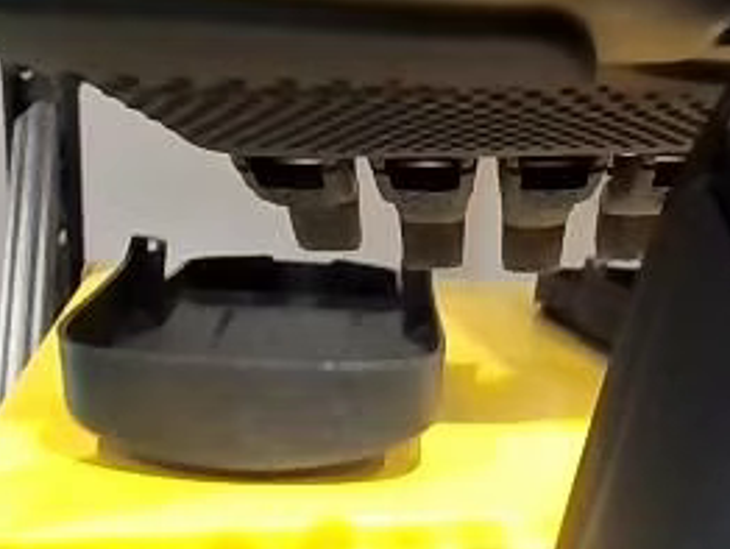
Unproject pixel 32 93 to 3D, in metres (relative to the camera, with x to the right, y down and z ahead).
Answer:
(-0.247, -0.134, 0.694)

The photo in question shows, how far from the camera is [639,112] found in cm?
7.7

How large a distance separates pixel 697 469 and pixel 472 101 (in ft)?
0.136

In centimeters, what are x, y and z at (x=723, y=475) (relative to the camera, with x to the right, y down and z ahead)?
(2.8, 1.6, 6.1)

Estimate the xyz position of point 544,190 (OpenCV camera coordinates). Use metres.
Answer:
(0.026, -0.011, 0.119)

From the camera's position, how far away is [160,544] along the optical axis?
0.256 meters

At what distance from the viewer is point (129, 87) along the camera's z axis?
0.271 feet

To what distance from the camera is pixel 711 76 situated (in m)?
0.064

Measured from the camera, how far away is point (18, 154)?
26.67 inches

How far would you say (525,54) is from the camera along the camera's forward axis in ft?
0.206

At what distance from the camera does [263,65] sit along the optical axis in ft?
0.231

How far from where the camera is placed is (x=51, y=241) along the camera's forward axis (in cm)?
66.6

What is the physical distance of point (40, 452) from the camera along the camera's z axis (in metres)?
0.318
